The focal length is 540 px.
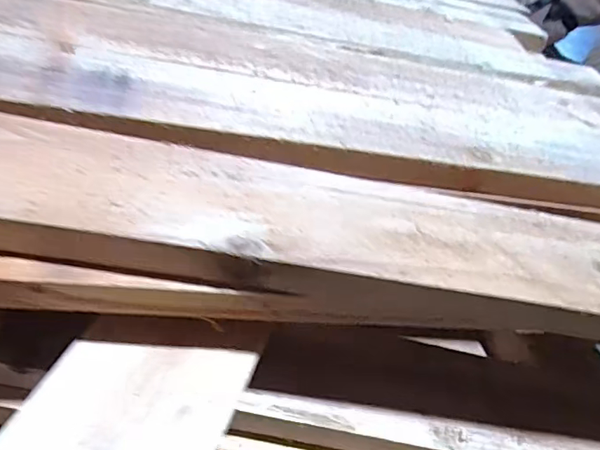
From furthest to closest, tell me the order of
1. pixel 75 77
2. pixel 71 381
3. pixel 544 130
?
pixel 544 130
pixel 75 77
pixel 71 381

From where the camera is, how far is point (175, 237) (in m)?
0.174

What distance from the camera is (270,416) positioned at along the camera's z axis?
0.675 feet

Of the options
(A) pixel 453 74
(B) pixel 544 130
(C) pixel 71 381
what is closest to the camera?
(C) pixel 71 381

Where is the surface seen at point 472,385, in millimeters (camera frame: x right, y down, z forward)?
(80, 76, 251)

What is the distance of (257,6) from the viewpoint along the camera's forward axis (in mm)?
372

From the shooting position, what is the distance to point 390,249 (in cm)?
20.1

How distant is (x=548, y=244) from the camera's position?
9.12 inches

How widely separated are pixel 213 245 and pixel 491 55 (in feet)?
1.033

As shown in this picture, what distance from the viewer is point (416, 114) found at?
302mm

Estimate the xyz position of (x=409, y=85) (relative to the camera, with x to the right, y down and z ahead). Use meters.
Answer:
(0.062, -0.079, 0.330)

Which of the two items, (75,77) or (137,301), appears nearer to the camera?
(137,301)

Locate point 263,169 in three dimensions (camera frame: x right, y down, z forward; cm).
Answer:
(-1.6, -2.1, 21.8)

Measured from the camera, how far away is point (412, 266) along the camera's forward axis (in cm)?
19.5

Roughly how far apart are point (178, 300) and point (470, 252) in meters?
0.112

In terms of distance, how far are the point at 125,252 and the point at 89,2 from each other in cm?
19.6

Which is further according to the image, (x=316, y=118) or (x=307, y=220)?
(x=316, y=118)

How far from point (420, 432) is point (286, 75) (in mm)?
190

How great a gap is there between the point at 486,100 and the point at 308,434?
231 millimetres

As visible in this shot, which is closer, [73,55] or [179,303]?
[179,303]

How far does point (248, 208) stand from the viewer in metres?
0.197

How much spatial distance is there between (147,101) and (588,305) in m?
0.195

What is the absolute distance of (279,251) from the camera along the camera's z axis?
0.183 metres
